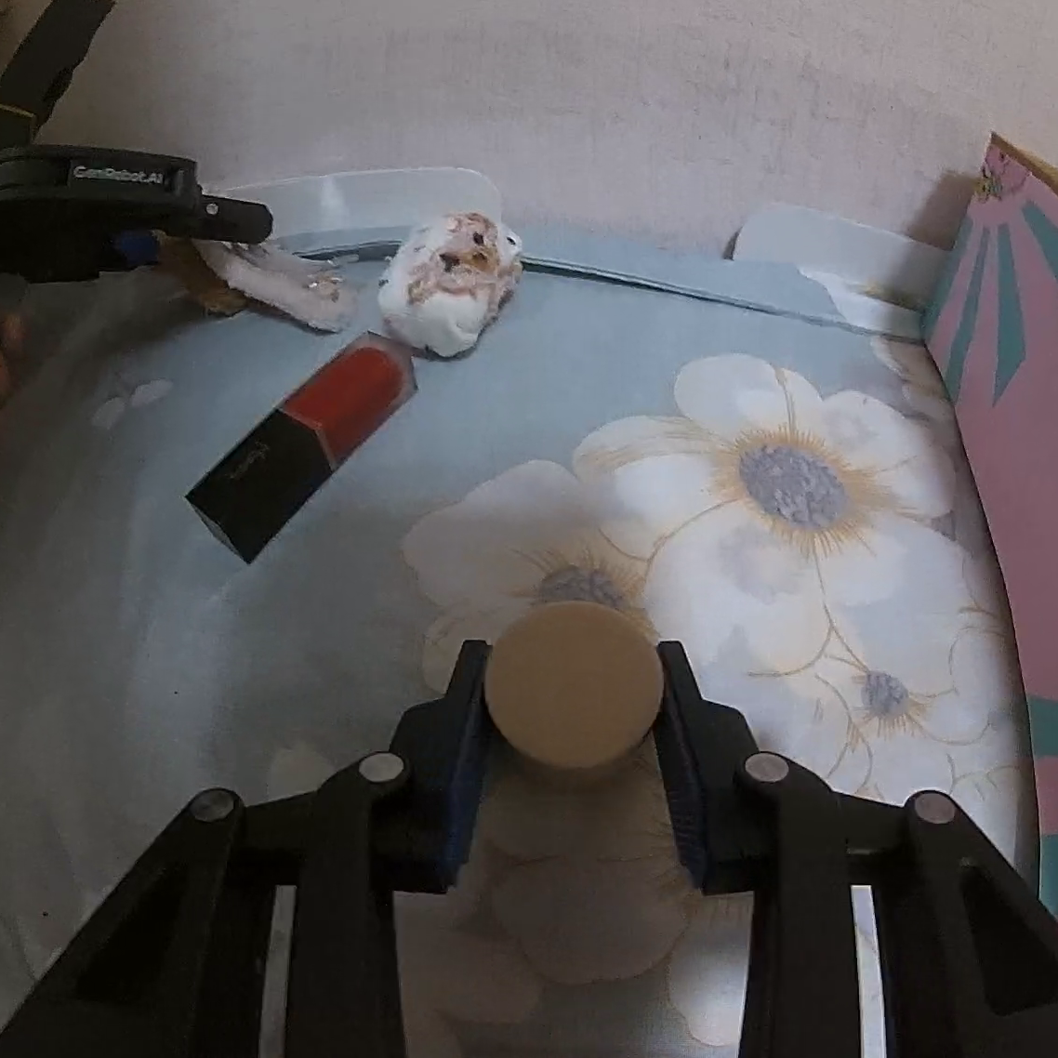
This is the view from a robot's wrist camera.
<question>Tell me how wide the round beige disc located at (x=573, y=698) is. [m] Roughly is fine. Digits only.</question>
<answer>0.03</answer>
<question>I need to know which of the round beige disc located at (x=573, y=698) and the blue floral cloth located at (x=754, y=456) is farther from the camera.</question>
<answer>blue floral cloth</answer>
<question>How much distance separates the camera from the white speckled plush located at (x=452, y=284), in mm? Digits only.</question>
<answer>174</answer>
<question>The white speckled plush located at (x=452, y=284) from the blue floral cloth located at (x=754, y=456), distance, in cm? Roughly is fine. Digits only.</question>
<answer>11</answer>
